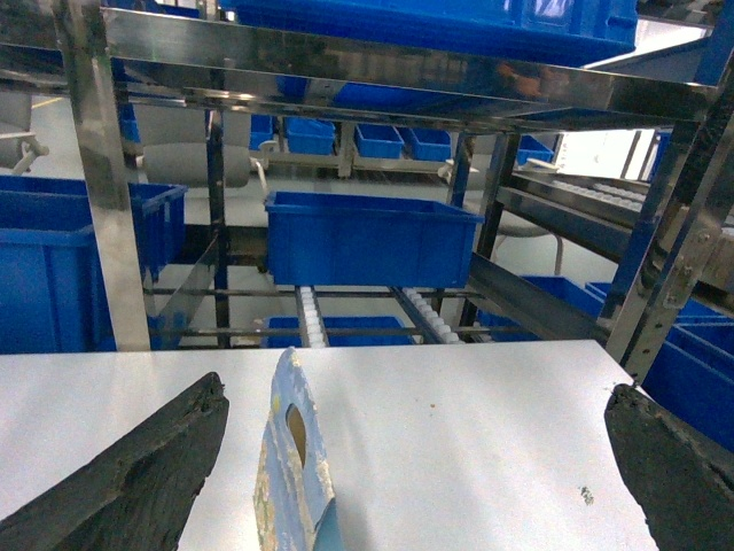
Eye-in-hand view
[INFO] camera distance difference the point at (109, 263) vs the point at (176, 525): 39.4 cm
[INFO] lens-to-point at (640, 348) distance: 73.7 cm
[INFO] estimated 3D distance, the point at (524, 285) to the point at (640, 348): 27.9 cm
[INFO] distance from camera to the point at (384, 435): 46.6 cm
